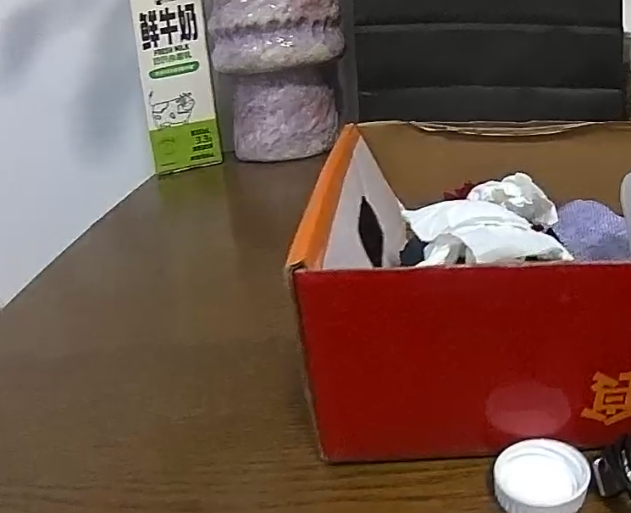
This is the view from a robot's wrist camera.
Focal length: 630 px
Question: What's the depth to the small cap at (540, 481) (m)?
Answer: 0.174

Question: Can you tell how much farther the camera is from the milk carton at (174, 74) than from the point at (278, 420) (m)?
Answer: 0.396

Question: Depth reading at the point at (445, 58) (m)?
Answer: 0.580

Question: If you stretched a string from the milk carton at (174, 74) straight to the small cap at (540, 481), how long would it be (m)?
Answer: 0.573

